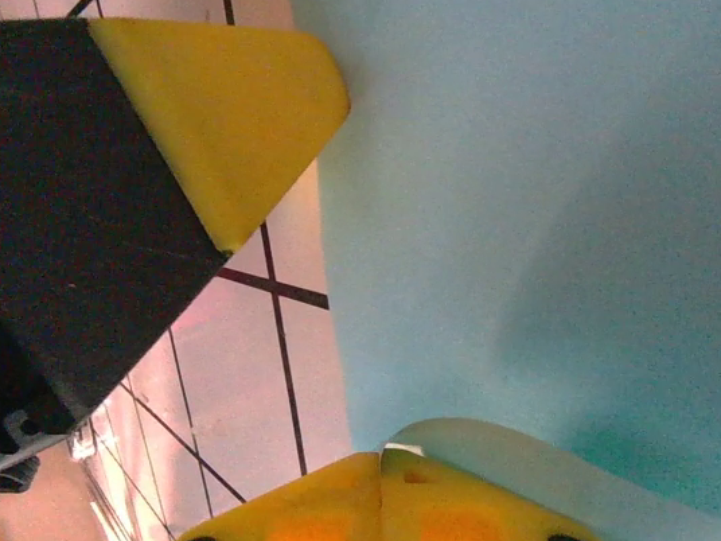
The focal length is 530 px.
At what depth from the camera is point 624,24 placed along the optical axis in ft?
0.208

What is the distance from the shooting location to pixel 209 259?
0.256 ft

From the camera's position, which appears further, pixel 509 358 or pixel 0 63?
pixel 509 358

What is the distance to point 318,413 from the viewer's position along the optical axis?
0.482 ft

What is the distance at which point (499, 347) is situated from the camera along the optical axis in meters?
0.090

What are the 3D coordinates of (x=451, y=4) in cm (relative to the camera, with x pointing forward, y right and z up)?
(8.1, 1.4, 4.0)

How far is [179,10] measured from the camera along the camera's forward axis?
0.495 feet

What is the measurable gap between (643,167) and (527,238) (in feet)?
0.065

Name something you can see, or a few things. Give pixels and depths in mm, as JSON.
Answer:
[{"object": "paper", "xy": [542, 199], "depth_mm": 77}]

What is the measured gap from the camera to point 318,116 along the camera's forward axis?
0.093 metres

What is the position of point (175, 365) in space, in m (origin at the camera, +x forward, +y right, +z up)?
(0.241, -0.084, -0.043)

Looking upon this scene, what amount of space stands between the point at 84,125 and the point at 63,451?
0.710m

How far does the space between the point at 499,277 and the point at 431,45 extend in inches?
1.55

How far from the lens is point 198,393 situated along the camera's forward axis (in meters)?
0.225

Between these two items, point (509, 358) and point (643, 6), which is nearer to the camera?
point (643, 6)

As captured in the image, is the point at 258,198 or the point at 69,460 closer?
the point at 258,198

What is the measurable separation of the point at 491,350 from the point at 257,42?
64 mm

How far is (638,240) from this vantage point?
0.068 m
